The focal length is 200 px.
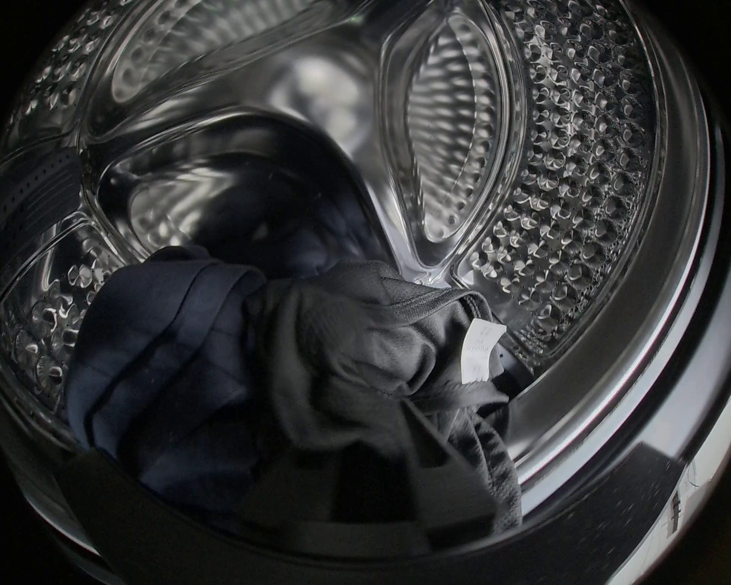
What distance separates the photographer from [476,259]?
0.255m

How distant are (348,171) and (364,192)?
26 millimetres

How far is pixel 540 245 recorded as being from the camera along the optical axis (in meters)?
0.183

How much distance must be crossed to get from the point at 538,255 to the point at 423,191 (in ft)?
0.518

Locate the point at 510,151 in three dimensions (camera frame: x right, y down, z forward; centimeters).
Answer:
(20.3, -19.7, 19.7)

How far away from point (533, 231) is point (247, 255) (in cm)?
35.8

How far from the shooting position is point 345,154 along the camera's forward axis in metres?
0.138

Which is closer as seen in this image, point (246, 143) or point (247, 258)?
point (246, 143)

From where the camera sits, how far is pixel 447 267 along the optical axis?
0.281m

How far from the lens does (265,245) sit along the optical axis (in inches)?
9.09

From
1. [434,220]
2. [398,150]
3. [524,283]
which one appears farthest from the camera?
[434,220]

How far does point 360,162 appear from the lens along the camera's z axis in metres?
0.147

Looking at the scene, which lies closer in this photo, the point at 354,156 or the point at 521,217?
the point at 354,156

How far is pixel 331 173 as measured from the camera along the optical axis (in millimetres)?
150

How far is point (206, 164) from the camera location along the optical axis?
0.123m

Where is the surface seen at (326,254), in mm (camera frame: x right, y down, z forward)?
(-50, -49, 253)

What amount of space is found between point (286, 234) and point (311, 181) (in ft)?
0.314

